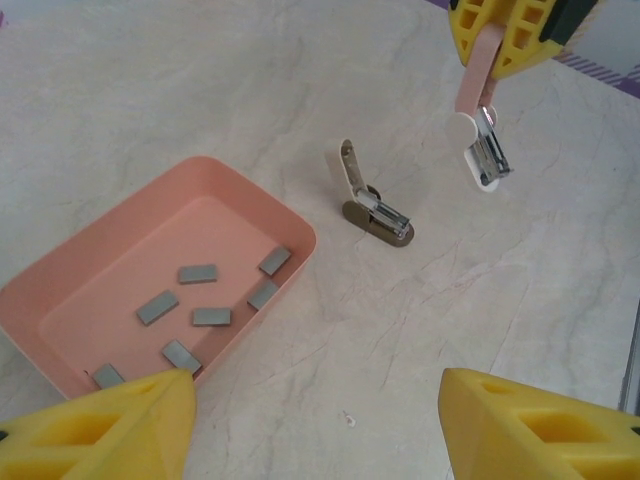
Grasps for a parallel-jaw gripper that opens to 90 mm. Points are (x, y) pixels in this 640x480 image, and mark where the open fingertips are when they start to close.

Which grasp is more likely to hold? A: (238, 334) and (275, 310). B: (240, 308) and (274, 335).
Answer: B

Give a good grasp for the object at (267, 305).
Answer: [[232, 325], [258, 347]]

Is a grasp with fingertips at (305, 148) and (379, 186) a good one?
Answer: Yes

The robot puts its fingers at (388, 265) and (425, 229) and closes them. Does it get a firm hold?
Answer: No

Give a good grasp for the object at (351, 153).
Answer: [[335, 200], [358, 150]]

